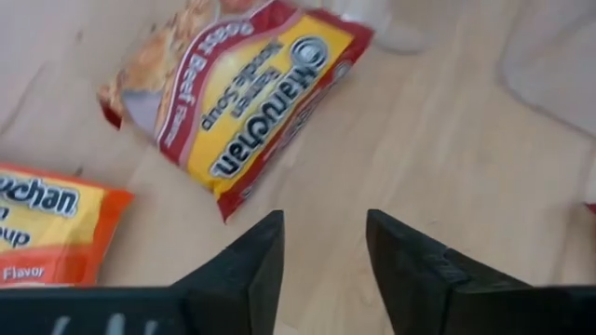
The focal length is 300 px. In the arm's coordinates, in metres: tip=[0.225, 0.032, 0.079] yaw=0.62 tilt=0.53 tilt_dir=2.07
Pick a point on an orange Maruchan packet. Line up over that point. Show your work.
Orange Maruchan packet: pixel (60, 210)
Going straight down, the gripper lands at: (307, 222)
Error right in the image ≈ -0.134 m
Error up in the image ≈ 0.006 m
Image right, in the arm's axes = (cos(yaw), sin(yaw)) = (cos(0.62), sin(0.62)) = (0.814, 0.581)
Image up, in the arm's axes = (-sin(yaw), cos(yaw)) = (-0.581, 0.814)
Move = error right × image right + error up × image up = -0.134 × (0.814, 0.581) + 0.006 × (-0.581, 0.814) = (-0.113, -0.073) m
Target = tip + move = (0.225, 0.032) + (-0.113, -0.073) = (0.112, -0.041) m
Distance to move = √((-0.113)² + (-0.073)²) = 0.135 m
Lined up already (within 0.02 m)? 0.135 ≥ 0.02, so no
